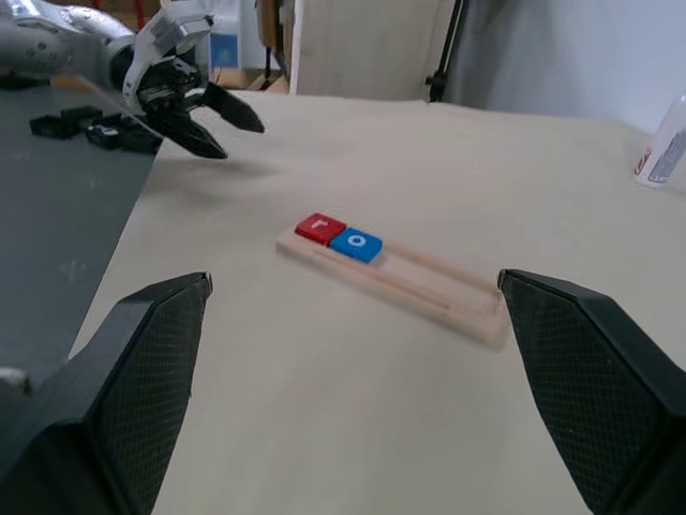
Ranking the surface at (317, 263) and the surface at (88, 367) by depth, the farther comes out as the surface at (317, 263).
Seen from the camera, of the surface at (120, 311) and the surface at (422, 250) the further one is the surface at (422, 250).
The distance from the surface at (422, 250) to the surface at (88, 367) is 30.7cm.
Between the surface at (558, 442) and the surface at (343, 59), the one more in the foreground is the surface at (558, 442).
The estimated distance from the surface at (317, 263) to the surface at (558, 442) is 24.5cm.
